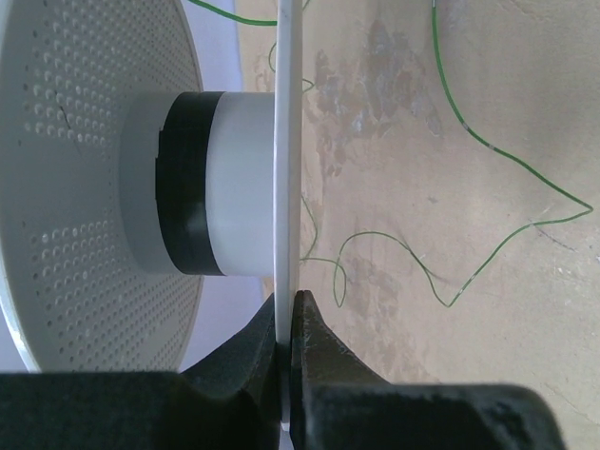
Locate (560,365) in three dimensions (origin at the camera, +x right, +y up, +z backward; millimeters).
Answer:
(179, -97, -272)

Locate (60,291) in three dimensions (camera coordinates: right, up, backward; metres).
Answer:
(-0.064, -0.018, -0.110)

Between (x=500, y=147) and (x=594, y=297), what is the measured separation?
0.366ft

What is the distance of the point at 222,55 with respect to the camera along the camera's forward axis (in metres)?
0.58

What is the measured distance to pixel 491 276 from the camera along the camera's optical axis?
11.93 inches

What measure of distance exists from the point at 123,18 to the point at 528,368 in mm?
327

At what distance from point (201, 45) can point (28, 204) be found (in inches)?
21.08

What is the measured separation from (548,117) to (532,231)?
7.4cm

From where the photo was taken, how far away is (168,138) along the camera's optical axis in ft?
0.47

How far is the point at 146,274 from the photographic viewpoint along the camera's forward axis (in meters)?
0.16

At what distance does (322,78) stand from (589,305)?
30.7 centimetres

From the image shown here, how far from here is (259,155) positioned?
0.14 m

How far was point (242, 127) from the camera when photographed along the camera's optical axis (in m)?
0.14

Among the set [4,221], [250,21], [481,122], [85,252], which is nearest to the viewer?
[4,221]

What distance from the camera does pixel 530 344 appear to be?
0.944ft

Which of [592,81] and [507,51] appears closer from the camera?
[592,81]

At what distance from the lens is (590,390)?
0.845 feet

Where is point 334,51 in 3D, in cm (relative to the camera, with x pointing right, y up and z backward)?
(3.3, 16.8, -39.5)

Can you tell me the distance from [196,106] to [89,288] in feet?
0.24

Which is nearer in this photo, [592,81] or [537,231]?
[592,81]

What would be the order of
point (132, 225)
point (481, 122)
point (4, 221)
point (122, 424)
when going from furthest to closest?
1. point (481, 122)
2. point (132, 225)
3. point (4, 221)
4. point (122, 424)

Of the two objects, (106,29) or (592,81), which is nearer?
(106,29)

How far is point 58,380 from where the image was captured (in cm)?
3.4
